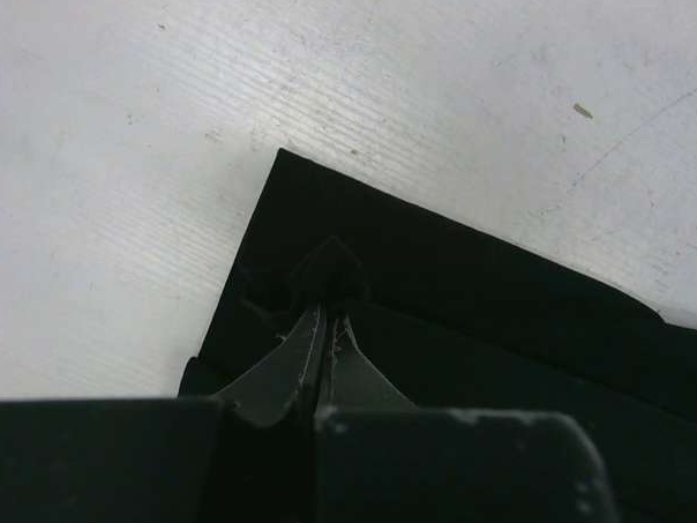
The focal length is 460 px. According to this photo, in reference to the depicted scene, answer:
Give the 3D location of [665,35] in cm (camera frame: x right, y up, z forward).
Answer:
(16.4, 11.7, 23.7)

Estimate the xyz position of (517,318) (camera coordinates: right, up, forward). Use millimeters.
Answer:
(96, -32, 259)

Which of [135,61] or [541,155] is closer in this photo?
[135,61]

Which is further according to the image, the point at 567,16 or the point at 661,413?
the point at 661,413

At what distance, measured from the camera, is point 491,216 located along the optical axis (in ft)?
0.818

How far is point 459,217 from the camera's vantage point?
248 mm

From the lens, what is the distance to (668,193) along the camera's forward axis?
0.835 feet

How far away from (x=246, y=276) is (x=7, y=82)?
14.8cm

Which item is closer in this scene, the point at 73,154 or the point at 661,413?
the point at 73,154

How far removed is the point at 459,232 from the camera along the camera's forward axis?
0.815ft

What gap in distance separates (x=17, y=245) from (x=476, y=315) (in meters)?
0.248

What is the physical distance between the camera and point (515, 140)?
0.242 metres

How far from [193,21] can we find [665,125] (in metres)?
0.252

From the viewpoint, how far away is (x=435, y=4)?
0.738 feet

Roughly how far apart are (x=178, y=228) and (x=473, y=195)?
6.22 inches

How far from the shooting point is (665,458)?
0.275m

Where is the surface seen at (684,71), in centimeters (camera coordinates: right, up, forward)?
(17.8, 10.1, 24.1)

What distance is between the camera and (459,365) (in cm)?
25.8

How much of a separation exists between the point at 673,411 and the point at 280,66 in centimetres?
30.2

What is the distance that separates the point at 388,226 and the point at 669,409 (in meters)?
0.207

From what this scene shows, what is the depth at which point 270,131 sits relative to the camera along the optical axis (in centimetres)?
23.1
